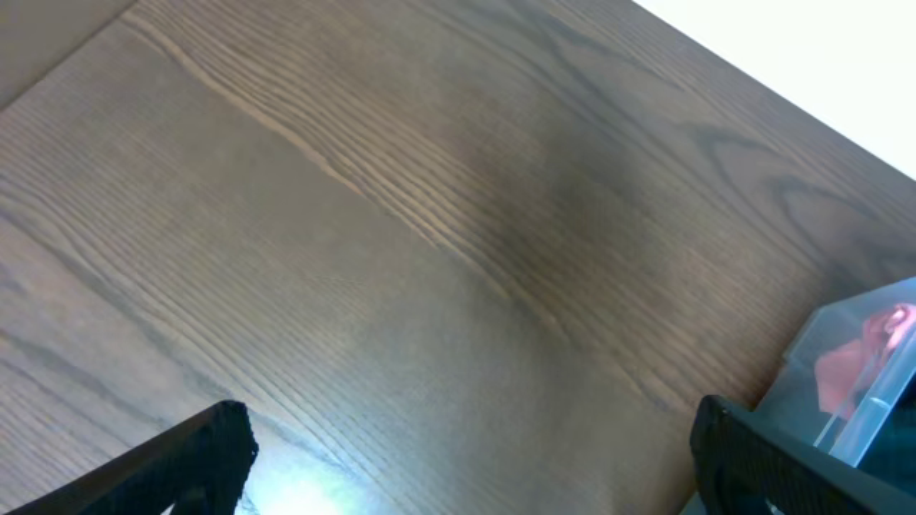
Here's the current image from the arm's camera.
Looking at this photo, what's the depth of the pink garment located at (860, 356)? I need it in mm. Roughly is fine. Spell it out.
Three hundred thirteen millimetres.
Before grasping the pink garment, does the gripper need to go left? Answer yes or no.
No.
